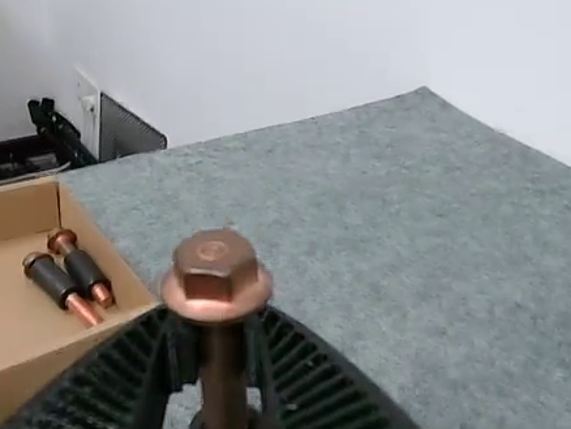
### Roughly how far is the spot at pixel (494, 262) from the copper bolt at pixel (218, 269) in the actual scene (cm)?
roughly 38.7 centimetres

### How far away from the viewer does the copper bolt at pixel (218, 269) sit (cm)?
roughly 12.1 centimetres

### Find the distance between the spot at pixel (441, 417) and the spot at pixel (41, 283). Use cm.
roughly 27.4 centimetres

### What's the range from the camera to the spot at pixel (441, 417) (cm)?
roughly 34.4 centimetres

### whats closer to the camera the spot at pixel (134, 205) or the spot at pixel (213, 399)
the spot at pixel (213, 399)

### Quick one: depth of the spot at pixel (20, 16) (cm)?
roughly 146.7 centimetres

